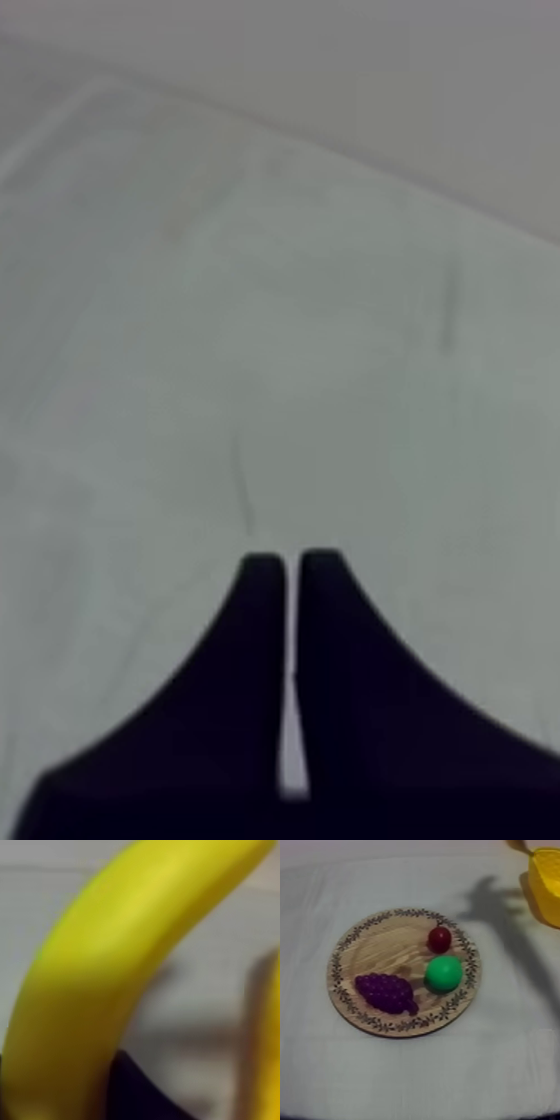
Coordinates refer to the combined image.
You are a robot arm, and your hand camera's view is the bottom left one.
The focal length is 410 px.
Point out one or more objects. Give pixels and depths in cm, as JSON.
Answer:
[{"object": "banana", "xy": [125, 949], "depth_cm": 10.5}]

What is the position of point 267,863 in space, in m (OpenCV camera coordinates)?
(0.135, -0.119, 0.397)

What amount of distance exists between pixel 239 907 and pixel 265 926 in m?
0.035

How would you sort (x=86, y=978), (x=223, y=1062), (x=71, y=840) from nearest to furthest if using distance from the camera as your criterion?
(x=86, y=978) < (x=223, y=1062) < (x=71, y=840)

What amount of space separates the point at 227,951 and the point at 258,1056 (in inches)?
4.15

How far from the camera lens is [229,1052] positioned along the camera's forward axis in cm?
36.0

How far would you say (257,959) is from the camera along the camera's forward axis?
15.56 inches

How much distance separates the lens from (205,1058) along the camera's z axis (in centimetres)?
35.9

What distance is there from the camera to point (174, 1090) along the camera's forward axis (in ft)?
1.142

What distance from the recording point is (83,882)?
43.0 cm

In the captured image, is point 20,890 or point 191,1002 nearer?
point 191,1002

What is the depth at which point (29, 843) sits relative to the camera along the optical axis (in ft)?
1.364

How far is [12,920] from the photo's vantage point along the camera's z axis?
1.353 feet

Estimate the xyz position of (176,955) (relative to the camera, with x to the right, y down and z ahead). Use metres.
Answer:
(0.035, -0.024, 0.395)

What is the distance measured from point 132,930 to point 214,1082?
27.5 cm

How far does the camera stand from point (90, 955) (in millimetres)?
104

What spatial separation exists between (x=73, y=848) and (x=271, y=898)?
0.721 feet

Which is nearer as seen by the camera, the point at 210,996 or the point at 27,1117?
the point at 27,1117
